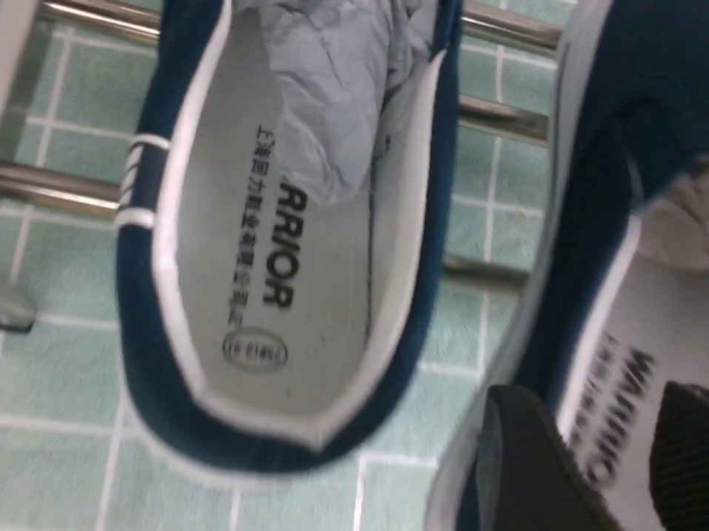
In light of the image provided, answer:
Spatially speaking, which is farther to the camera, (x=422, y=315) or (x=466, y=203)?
(x=466, y=203)

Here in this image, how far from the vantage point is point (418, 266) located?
14.3cm

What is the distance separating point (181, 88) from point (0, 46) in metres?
0.09

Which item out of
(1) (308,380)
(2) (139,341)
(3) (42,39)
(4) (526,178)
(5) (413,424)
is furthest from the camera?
(4) (526,178)

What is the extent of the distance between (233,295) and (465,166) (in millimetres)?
168

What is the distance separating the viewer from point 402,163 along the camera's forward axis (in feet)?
0.55

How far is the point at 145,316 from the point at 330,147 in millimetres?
78

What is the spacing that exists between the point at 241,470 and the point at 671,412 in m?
0.07

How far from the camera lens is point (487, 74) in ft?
1.04

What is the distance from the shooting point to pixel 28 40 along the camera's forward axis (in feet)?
0.64

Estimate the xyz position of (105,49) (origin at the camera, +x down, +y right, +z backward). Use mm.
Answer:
(-91, -105, -281)

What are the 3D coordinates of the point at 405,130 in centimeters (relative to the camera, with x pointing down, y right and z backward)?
(-3.5, 1.3, -17.1)

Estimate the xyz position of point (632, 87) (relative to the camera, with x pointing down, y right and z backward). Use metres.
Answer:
(-0.043, 0.067, -0.163)

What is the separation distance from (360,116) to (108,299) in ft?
0.45

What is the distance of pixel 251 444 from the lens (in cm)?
11.6

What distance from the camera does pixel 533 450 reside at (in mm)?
94

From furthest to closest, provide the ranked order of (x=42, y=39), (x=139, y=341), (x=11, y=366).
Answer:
(x=11, y=366) → (x=42, y=39) → (x=139, y=341)

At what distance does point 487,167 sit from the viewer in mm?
310

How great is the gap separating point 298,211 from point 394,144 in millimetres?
32

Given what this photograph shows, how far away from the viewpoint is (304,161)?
17.8 cm

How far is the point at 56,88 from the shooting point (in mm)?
273

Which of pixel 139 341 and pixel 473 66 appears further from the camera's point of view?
pixel 473 66

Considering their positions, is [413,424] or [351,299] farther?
[413,424]
